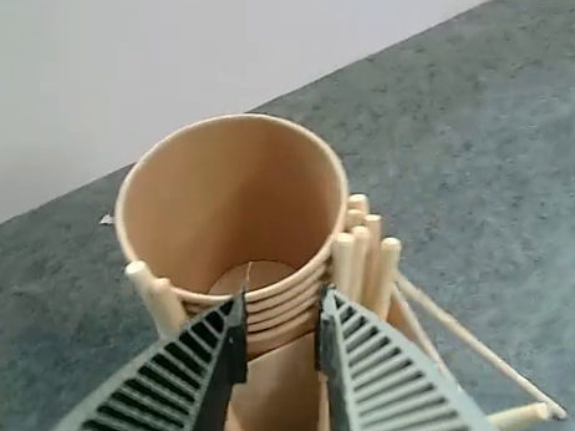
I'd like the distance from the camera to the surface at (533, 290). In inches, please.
about 13.6 in
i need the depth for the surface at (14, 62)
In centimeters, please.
about 36.2 cm
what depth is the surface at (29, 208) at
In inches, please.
about 17.2 in
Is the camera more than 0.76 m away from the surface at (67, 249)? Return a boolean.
false
